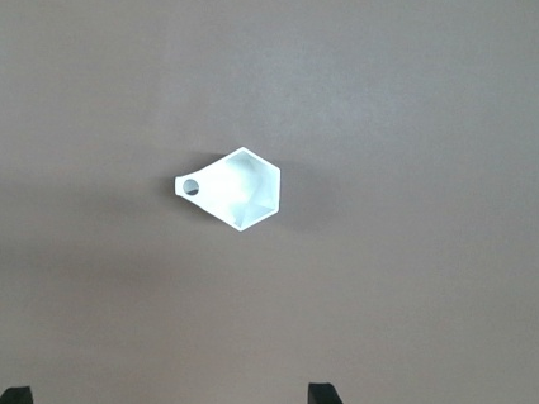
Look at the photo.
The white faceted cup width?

10.3 centimeters

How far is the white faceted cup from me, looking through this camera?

59.7 centimeters

